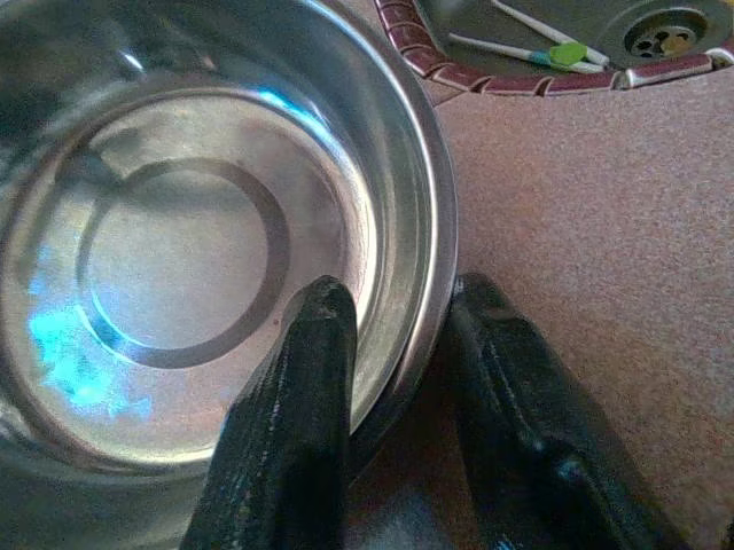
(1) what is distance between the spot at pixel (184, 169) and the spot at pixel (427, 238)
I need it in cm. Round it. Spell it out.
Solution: eight centimetres
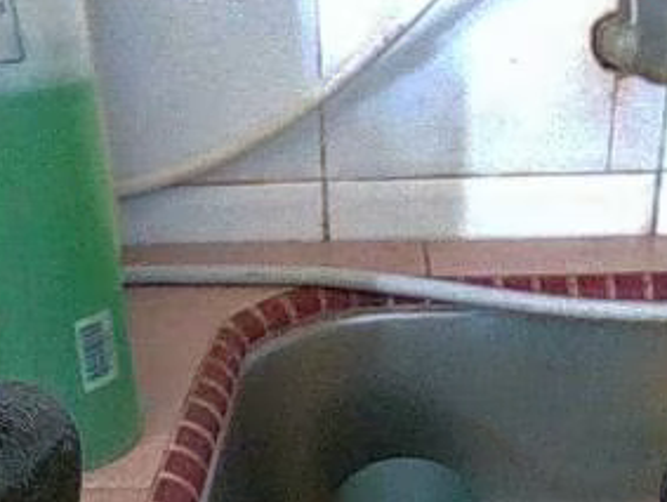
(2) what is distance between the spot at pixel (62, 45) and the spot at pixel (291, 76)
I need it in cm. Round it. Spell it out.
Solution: twenty-five centimetres
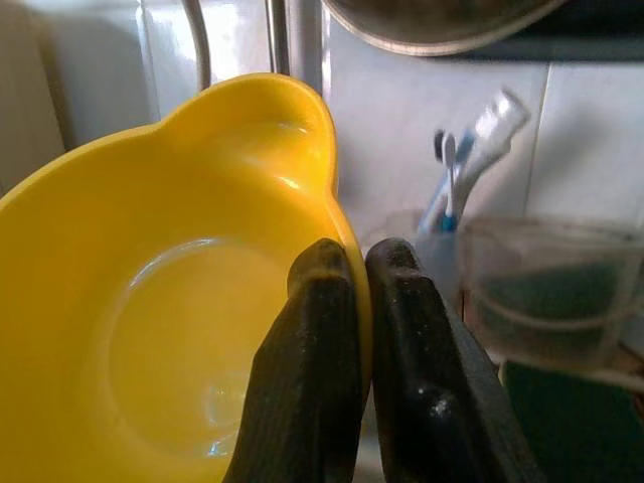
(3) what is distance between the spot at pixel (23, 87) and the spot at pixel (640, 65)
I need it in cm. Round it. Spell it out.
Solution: fifty-five centimetres
